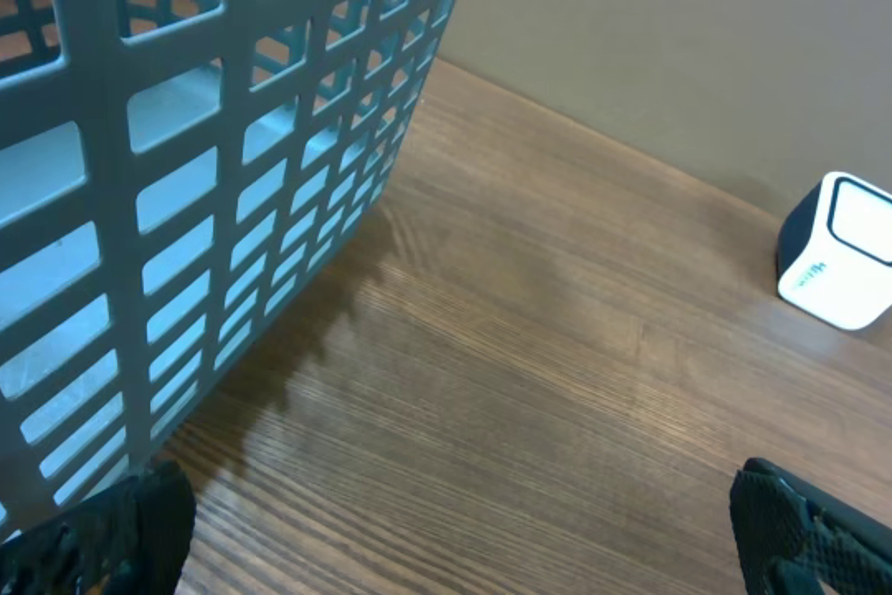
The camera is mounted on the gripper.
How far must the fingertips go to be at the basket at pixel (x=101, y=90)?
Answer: 91 mm
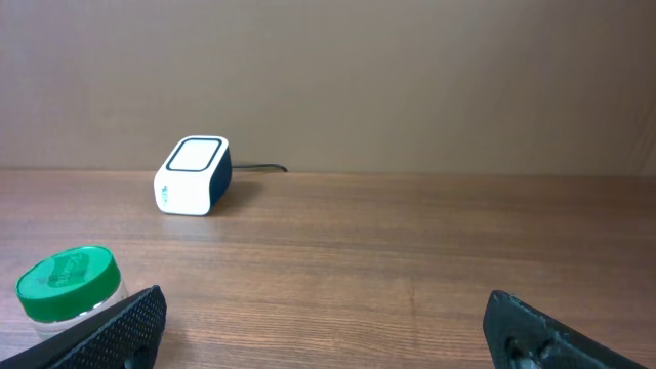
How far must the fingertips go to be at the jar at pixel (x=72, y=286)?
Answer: 252 mm
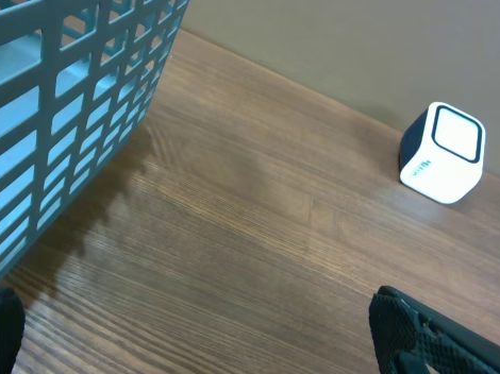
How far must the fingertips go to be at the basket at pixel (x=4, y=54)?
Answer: 401 mm
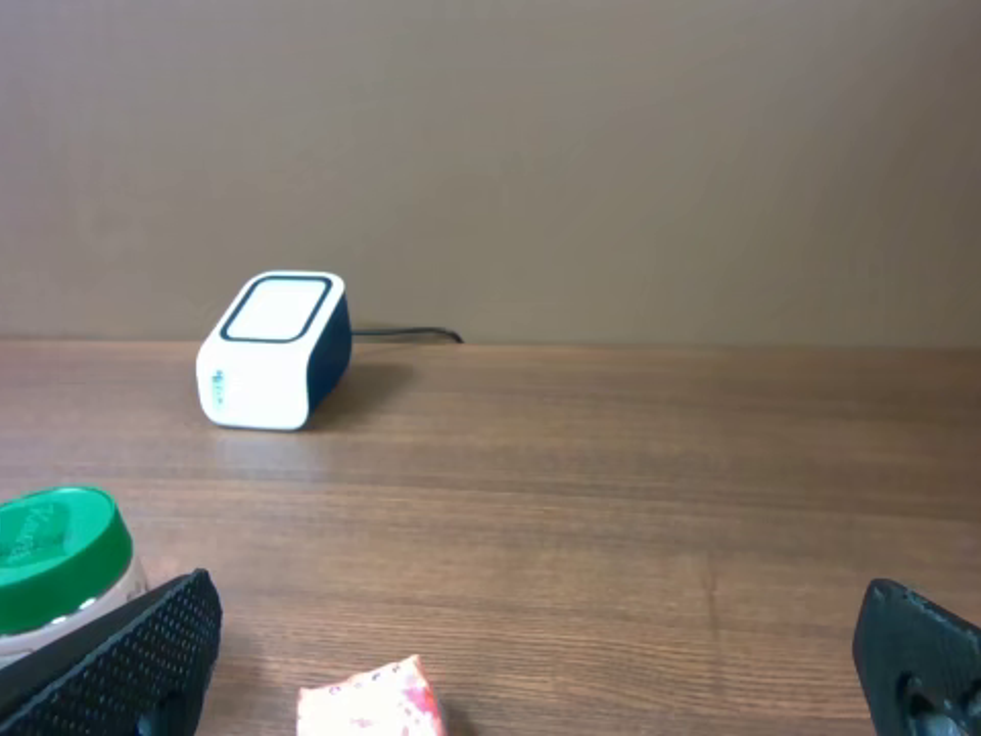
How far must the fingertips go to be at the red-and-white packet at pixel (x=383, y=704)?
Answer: 196 mm
